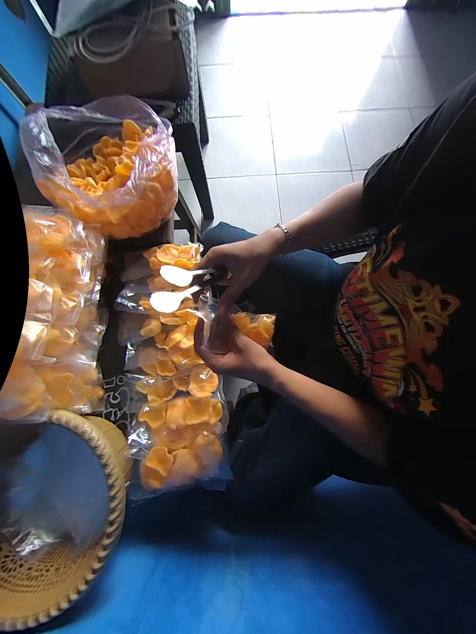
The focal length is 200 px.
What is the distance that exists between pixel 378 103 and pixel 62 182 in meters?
1.61

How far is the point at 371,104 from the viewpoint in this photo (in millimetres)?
1104

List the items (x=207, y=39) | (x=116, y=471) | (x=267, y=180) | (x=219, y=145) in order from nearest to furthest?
(x=116, y=471), (x=267, y=180), (x=219, y=145), (x=207, y=39)

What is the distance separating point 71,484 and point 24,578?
0.11 m

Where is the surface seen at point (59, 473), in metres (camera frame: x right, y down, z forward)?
(-0.326, 0.287, 0.368)

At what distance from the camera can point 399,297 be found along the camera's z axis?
0.851 feet

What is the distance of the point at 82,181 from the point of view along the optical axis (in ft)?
1.50

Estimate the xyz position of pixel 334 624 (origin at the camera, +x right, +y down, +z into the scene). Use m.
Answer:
(0.123, 0.394, 0.257)

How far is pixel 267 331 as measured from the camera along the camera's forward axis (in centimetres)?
38.3

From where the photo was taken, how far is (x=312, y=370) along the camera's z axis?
0.45 metres

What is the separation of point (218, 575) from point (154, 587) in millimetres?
98

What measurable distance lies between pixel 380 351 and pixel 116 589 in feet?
1.80

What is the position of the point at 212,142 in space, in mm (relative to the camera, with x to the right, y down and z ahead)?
(-141, -957, 1103)

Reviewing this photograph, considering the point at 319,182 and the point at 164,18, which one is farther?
the point at 319,182

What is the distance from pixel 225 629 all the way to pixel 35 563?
30.7cm

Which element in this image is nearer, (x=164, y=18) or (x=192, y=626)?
(x=192, y=626)

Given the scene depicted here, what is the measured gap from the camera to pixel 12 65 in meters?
0.98

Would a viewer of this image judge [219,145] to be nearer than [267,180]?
No

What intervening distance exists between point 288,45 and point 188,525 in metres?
1.88

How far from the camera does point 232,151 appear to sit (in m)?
1.19

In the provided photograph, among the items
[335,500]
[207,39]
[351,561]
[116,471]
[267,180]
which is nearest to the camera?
[116,471]

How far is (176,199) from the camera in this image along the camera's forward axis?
0.49 m

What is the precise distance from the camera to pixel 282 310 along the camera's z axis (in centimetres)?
48.2
